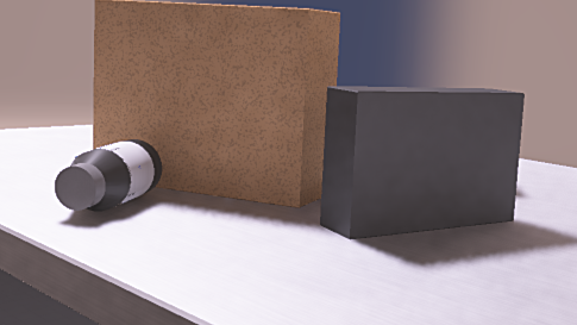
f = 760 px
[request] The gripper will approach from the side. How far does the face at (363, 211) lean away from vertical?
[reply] 0°
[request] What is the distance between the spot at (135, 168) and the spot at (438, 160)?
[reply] 8.5 inches
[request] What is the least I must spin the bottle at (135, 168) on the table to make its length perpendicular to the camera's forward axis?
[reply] 75°
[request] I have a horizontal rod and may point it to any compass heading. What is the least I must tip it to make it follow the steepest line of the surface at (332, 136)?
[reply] 90°
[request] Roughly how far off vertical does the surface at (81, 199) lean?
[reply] 0°
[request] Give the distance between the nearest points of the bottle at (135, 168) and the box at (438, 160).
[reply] 5.3 inches
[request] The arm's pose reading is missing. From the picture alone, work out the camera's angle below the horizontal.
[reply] 10°
